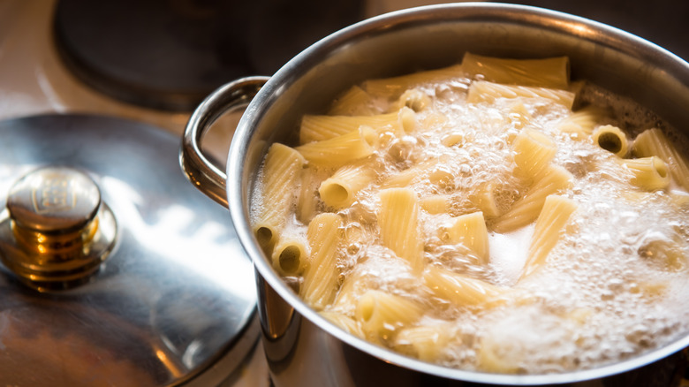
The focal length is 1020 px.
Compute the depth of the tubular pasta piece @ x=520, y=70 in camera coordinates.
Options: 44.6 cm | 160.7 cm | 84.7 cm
44.6 cm

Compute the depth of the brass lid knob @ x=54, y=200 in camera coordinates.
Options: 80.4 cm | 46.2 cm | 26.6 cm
46.2 cm

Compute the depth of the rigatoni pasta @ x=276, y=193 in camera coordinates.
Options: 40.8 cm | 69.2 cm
40.8 cm

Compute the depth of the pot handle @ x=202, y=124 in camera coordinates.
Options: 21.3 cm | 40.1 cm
40.1 cm

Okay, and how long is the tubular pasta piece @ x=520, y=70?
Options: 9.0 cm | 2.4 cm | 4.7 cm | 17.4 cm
4.7 cm

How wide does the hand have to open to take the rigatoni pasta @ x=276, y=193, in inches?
0.5 in

